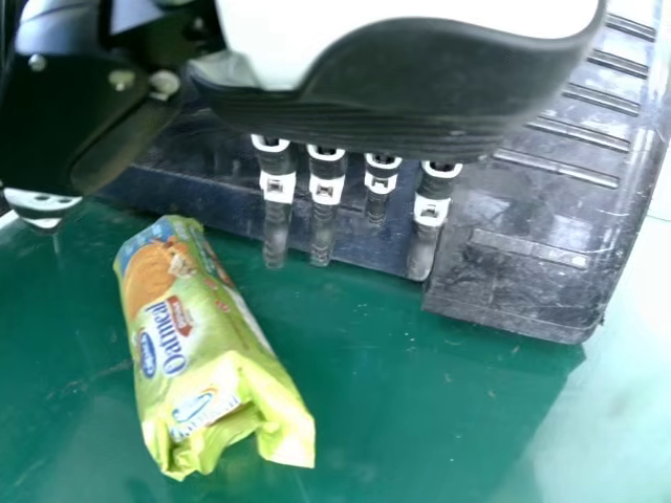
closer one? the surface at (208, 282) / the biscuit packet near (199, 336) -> The biscuit packet near (199, 336).
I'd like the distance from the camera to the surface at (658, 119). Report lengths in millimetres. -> 144 millimetres.
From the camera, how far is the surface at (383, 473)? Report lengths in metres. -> 0.141 metres.
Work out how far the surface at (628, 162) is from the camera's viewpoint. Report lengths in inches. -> 6.2 inches.
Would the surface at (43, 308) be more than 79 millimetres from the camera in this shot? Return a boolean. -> True
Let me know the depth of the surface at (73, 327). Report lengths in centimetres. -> 18.2 centimetres.
